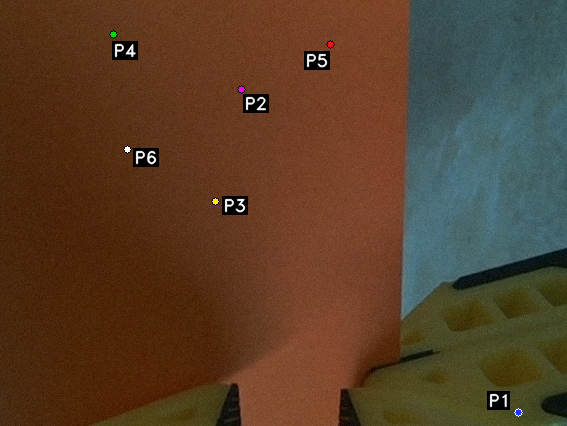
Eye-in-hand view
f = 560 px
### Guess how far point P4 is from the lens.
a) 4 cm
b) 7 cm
b)

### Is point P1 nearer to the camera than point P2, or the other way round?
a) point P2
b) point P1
a)

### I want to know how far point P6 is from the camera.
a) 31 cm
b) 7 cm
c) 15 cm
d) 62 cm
b)

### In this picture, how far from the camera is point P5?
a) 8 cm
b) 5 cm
a)

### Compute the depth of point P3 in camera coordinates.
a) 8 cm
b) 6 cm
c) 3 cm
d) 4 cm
a)

